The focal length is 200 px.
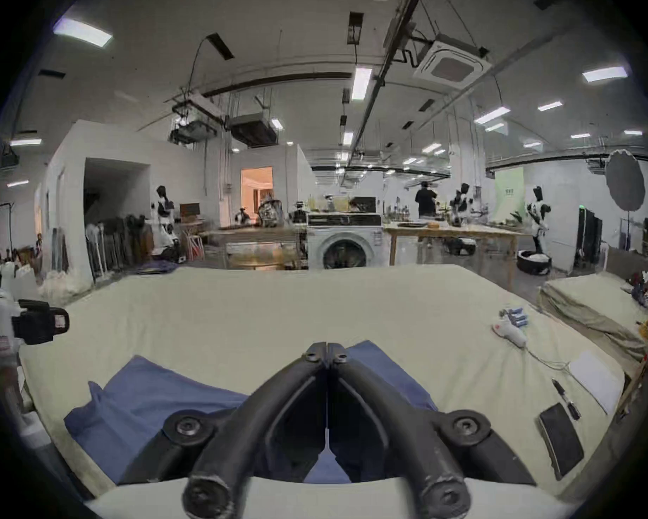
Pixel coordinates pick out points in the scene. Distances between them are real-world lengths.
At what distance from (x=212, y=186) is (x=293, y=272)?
233.40 inches

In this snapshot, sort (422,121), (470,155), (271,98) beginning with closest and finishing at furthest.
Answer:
(470,155) < (271,98) < (422,121)

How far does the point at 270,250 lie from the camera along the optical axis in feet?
7.107

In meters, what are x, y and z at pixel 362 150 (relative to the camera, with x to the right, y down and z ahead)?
(1.657, -4.750, 7.808)

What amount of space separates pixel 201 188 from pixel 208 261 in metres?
3.285

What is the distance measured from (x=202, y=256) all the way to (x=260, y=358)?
174.20 inches

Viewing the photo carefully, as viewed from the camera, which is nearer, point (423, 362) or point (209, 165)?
point (423, 362)

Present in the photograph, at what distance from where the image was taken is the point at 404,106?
231.62 inches

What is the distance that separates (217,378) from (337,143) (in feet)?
30.319

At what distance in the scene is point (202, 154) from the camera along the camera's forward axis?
16.768 ft

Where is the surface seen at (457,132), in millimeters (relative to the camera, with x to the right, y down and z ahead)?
(4414, -4191, 4764)

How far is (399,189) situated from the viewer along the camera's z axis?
24.389 ft

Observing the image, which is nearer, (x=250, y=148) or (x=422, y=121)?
(x=250, y=148)

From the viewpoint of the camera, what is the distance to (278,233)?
1.652 meters

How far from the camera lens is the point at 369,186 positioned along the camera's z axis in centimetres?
781.5

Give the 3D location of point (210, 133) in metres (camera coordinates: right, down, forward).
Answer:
(-3.408, -3.727, 4.589)

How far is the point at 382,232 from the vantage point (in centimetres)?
153.1

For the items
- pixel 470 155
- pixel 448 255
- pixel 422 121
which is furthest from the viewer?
pixel 422 121

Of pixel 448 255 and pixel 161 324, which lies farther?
pixel 448 255

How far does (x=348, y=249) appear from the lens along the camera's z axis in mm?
1597

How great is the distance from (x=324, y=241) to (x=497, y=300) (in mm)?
1217

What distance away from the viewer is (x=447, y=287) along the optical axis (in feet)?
2.491

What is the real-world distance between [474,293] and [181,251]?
4269mm
